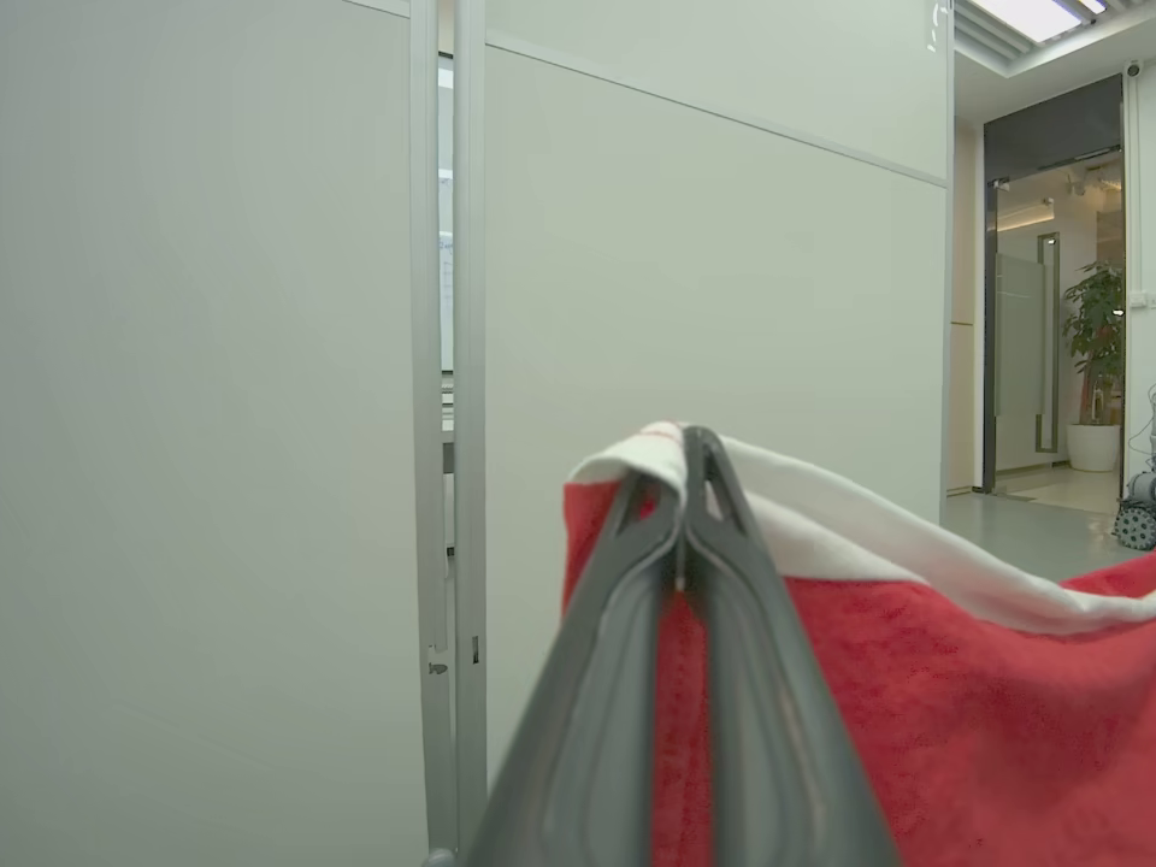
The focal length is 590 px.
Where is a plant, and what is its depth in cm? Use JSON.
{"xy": [1096, 323], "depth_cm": 385.8}
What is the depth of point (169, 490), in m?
0.568
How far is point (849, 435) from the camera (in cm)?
109.4
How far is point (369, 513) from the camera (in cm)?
66.7
